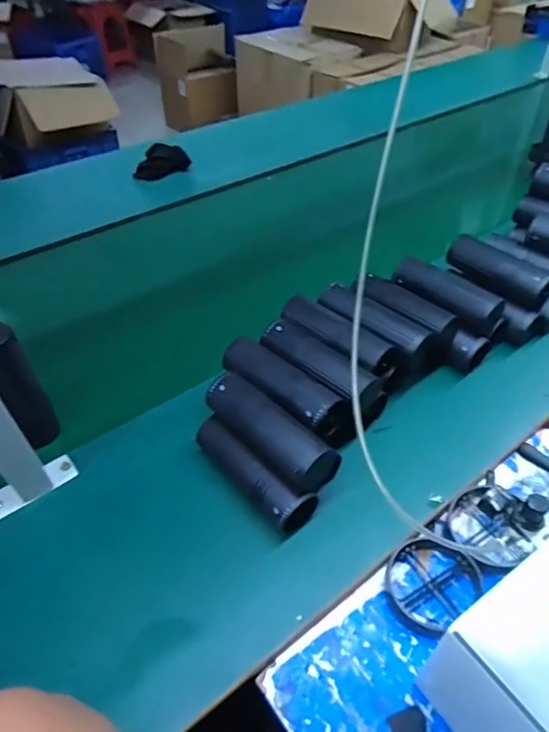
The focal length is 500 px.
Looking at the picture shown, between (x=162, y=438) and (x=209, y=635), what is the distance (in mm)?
232

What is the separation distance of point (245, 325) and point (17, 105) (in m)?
1.956

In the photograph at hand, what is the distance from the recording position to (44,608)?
0.517 m

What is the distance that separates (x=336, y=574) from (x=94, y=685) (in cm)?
26.1

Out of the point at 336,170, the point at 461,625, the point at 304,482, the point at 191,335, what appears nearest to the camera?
the point at 461,625

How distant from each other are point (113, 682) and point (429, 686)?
0.300 metres

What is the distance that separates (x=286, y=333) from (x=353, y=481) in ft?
0.684

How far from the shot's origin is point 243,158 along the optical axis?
138.1 centimetres

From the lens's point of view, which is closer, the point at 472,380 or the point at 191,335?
the point at 472,380

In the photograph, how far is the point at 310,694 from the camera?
45.9cm

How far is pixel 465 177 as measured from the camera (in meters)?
2.221

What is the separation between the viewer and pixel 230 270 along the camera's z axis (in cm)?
107.2

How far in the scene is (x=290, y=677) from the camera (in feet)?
1.537

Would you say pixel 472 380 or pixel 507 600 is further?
pixel 472 380

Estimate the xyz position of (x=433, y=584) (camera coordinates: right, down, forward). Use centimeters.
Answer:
(17.4, 23.9, 53.2)

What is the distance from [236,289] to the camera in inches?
42.70

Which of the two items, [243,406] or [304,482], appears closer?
[304,482]

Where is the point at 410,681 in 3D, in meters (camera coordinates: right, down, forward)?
(0.131, 0.304, 0.466)

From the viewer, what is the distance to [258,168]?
1.402 meters

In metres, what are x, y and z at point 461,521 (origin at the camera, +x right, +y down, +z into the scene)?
(0.223, 0.186, 0.585)

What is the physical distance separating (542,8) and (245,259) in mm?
2099

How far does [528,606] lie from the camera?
0.373 m

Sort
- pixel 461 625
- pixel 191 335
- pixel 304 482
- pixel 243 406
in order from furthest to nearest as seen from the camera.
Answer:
pixel 191 335 → pixel 243 406 → pixel 304 482 → pixel 461 625
